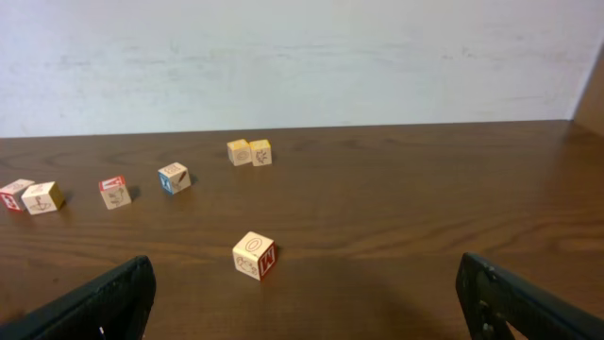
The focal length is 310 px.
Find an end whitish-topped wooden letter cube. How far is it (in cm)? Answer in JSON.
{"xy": [42, 198], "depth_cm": 38.6}
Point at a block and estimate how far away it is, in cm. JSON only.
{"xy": [255, 250], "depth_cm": 29.0}
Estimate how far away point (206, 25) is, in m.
0.505
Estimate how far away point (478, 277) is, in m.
0.081
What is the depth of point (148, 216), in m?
0.386
